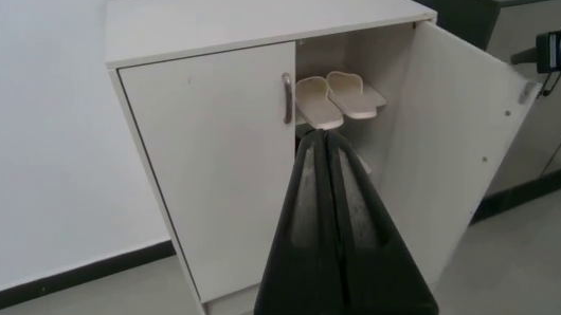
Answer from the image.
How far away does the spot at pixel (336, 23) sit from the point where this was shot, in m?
0.539m

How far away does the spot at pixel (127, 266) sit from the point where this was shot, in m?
1.109m

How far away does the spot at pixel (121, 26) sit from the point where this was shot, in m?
0.536m

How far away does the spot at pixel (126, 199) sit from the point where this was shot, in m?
0.965m

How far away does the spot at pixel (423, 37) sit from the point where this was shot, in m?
0.609m

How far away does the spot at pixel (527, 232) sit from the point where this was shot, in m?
1.223m

